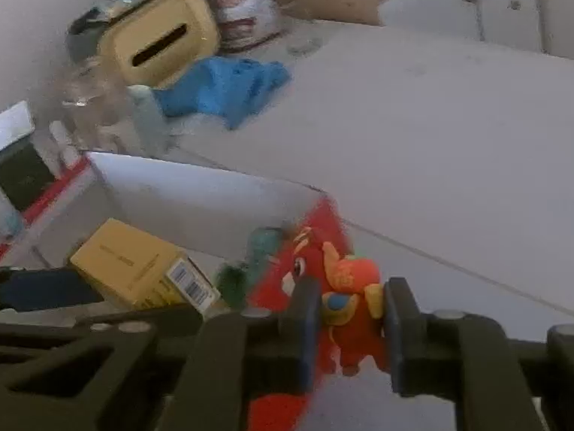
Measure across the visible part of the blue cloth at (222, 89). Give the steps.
True size ≈ 7.3 cm
Edge pixels: (219, 116), (226, 58)
Size in pixels = √((226 − 219)² + (116 − 58)²) = 58 px
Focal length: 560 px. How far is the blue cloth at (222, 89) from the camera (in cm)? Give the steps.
Distance from the camera = focal length × true size / size in pixels = 560 × 7.3 / 58 = 70.5 cm
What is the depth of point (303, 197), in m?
0.371
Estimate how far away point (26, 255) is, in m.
0.432
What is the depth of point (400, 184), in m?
0.512
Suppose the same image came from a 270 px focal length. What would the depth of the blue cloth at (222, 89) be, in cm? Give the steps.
Distance from the camera = focal length × true size / size in pixels = 270 × 7.3 / 58 = 34.0 cm
